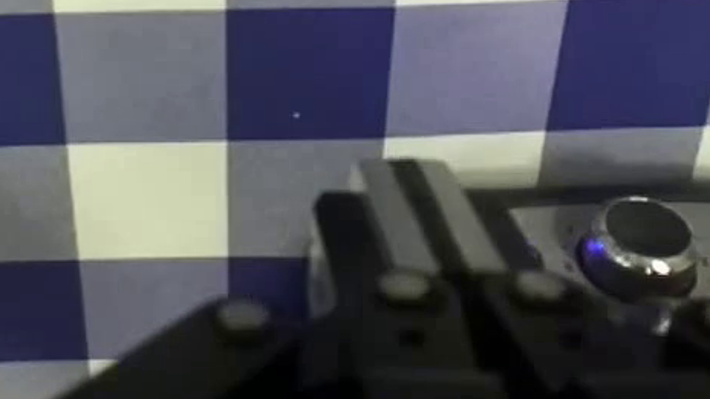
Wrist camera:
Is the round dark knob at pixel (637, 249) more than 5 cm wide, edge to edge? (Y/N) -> N.
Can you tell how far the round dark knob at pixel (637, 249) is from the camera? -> 259 mm, roughly.
